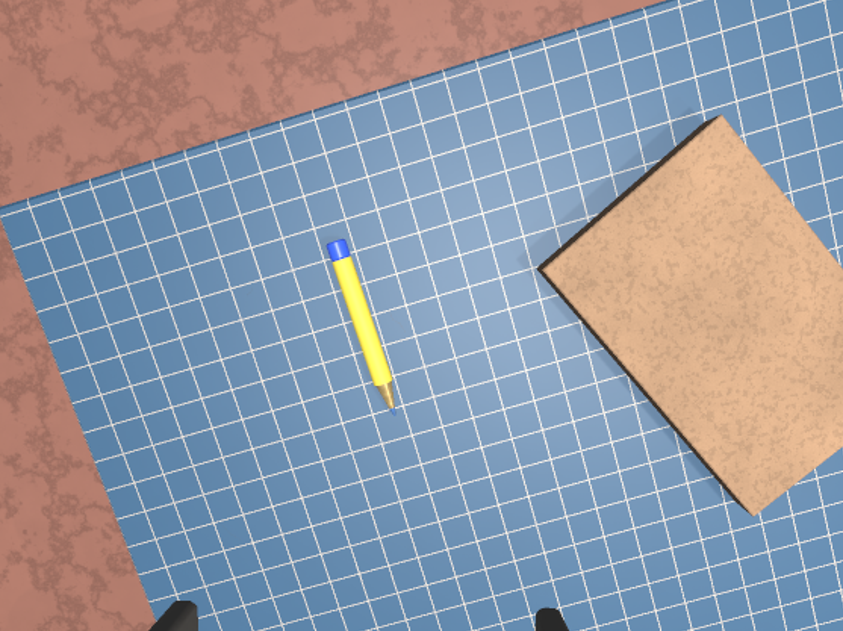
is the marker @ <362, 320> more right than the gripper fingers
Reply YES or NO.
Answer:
NO
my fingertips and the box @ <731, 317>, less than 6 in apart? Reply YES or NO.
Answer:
NO
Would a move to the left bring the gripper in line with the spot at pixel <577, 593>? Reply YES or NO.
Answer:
NO
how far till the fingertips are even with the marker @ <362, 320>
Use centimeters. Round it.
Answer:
28 cm forward.
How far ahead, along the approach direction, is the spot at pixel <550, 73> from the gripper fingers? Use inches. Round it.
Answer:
Roughly 11 in ahead of the tips.
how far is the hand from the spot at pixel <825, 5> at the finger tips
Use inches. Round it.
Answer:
roughly 17 in
